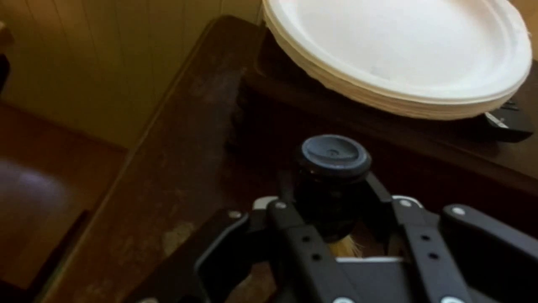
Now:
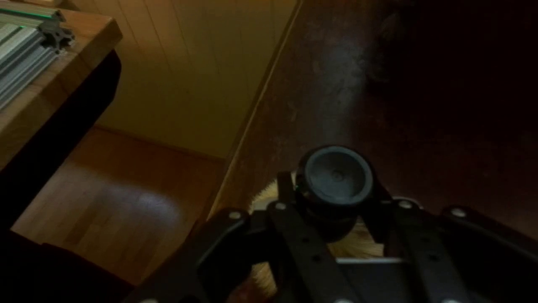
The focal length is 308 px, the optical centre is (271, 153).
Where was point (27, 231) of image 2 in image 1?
out of view
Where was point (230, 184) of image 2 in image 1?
[102, 217]
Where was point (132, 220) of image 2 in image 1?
[7, 202]
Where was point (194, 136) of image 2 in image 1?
[92, 120]
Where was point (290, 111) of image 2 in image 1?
[162, 158]
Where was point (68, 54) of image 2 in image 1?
out of view
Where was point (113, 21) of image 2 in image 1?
[5, 28]
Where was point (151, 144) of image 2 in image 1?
[40, 119]
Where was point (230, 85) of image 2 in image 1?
[135, 80]
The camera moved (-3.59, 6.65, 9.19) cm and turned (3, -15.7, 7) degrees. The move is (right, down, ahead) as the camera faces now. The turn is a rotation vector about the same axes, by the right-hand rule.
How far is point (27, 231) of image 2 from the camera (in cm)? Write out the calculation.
Match in image 1: out of view, so can't triangulate
Depth ≈ 112.5 cm
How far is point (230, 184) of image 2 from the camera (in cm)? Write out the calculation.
Match in image 1: (102, 217)
Lens distortion: small
With the camera's turn undone = (102, 217) rotated by (-3, 15.7, -7) degrees = (207, 241)
Disparity in y = 241 - 184 = 57 px
Pixels from centre = 241 - 153 = 88 px
Depth = (focal length * move down - pixels from centre * move ahead) / disparity = (308 * 6.65 - 88 * 9.19) / 57 = (2048.2 - 808.72) / 57 = 1239.48 / 57 = 21.7 cm
